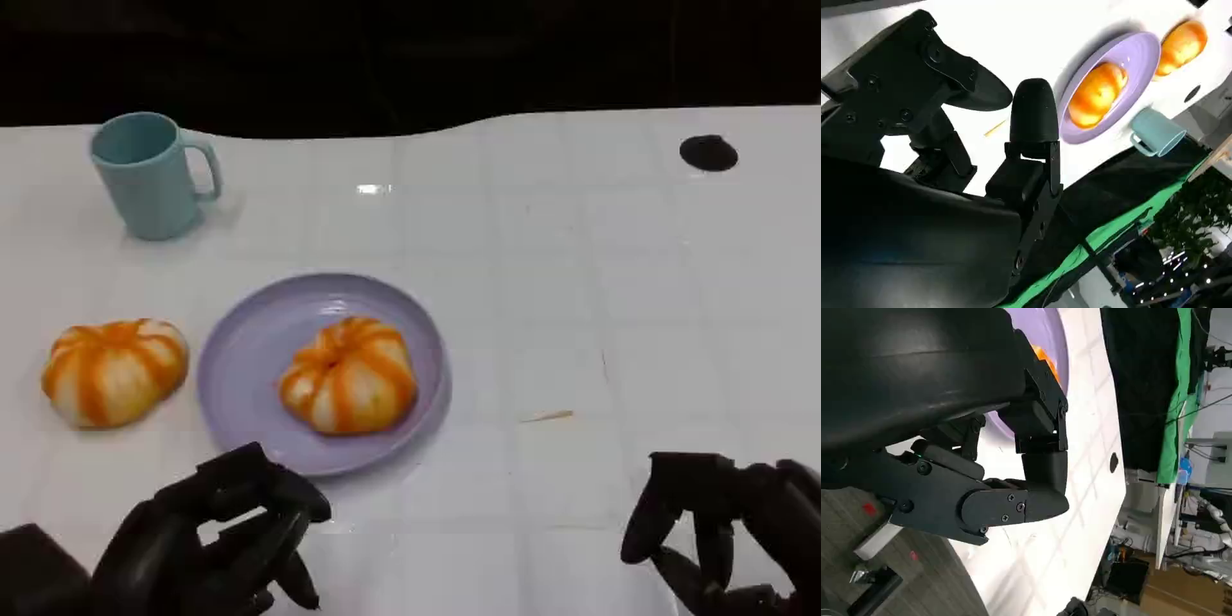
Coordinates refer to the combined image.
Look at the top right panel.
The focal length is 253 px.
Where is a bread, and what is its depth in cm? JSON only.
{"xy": [1099, 93], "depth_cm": 33.2}
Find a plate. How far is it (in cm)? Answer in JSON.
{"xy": [1136, 63], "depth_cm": 38.0}
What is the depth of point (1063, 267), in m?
0.919
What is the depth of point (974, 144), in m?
0.315
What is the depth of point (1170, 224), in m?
3.794
